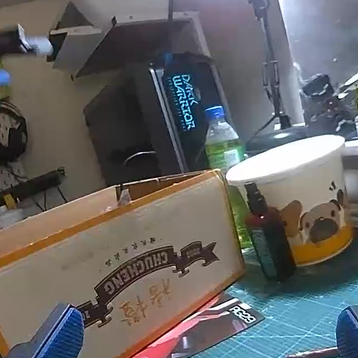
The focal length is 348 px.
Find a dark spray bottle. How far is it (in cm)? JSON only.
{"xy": [270, 234], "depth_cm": 42.2}
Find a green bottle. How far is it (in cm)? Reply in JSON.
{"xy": [225, 145], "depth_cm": 55.6}
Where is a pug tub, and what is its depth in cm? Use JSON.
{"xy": [295, 196], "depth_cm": 42.0}
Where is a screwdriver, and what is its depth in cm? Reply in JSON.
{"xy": [317, 355], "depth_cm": 27.8}
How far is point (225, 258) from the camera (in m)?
0.461
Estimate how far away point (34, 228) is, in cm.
52.1
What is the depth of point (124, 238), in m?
0.349
